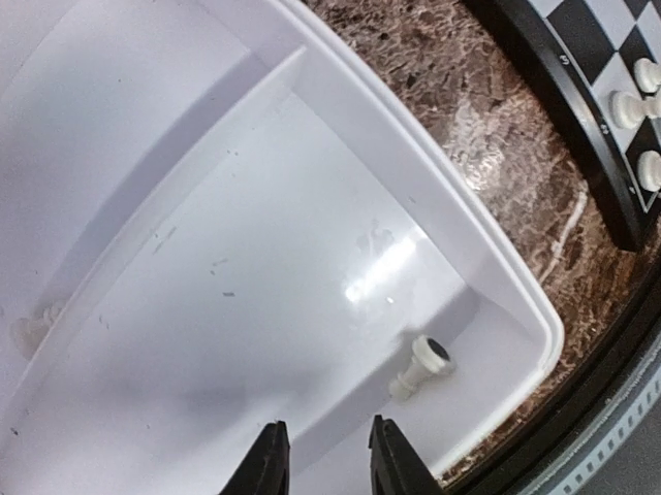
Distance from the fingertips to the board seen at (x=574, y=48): 0.157 m.
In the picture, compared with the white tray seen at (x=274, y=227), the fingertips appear lower.
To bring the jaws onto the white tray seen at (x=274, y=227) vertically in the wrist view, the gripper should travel 0.051 m up.
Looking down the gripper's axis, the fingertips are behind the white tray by 0.033 m.
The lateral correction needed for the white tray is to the left.
